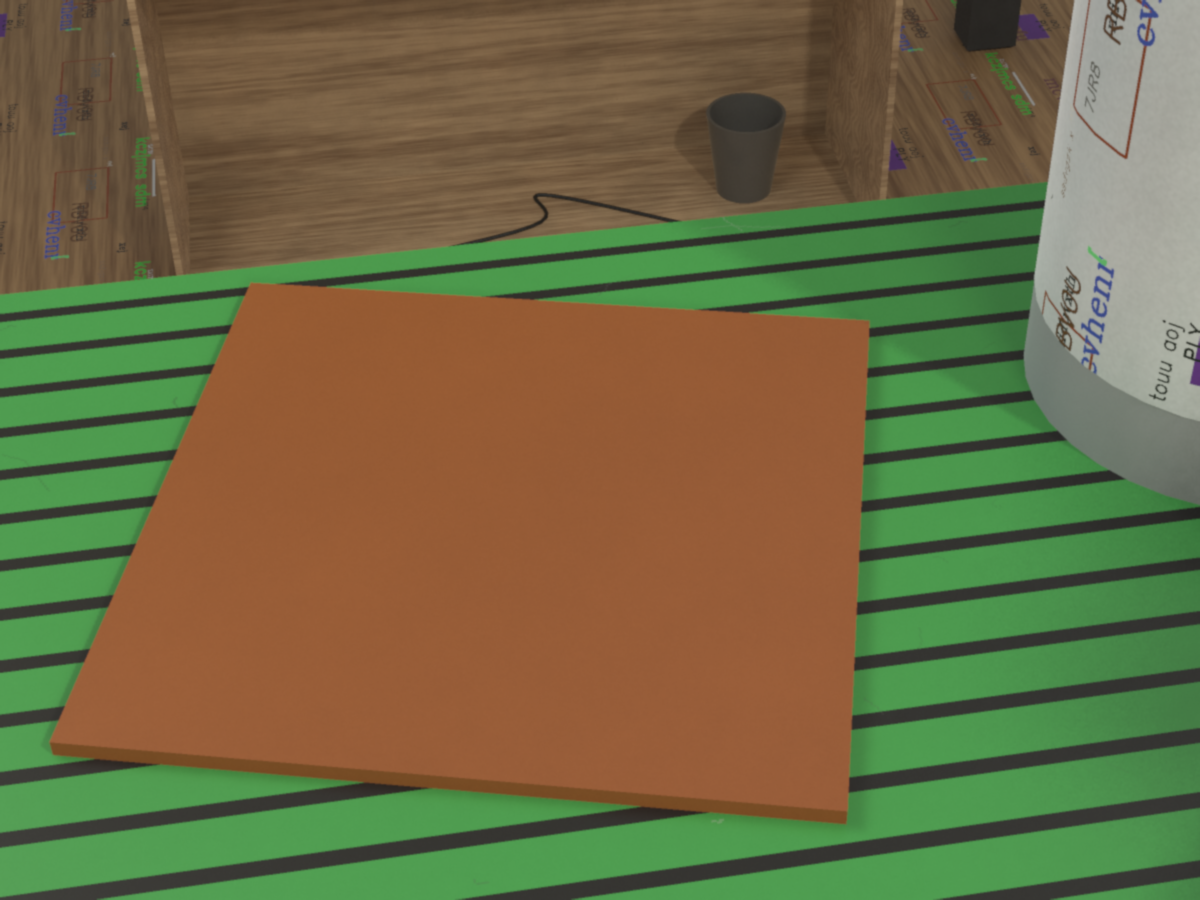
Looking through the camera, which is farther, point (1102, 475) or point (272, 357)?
point (272, 357)

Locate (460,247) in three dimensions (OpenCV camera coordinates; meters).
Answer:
(-0.024, -0.035, 0.356)

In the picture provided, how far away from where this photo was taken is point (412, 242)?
185.1cm

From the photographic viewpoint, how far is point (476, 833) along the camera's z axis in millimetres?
257

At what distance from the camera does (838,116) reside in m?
1.922

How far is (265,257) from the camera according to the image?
183.7cm

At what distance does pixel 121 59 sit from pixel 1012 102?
0.905m

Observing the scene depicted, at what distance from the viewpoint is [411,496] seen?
0.302 meters

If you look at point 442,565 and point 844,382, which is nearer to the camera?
point 442,565

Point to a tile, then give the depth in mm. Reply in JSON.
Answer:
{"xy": [502, 556], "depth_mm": 292}

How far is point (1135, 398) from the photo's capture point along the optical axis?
11.72 inches

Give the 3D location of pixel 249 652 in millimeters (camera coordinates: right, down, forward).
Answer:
(-47, 27, 279)

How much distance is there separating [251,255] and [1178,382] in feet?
5.268

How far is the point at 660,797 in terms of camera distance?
0.259 meters

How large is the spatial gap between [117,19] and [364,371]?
77.77 inches

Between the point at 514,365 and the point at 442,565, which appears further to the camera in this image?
the point at 514,365

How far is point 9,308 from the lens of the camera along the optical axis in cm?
34.4

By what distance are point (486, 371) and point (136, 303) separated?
64mm
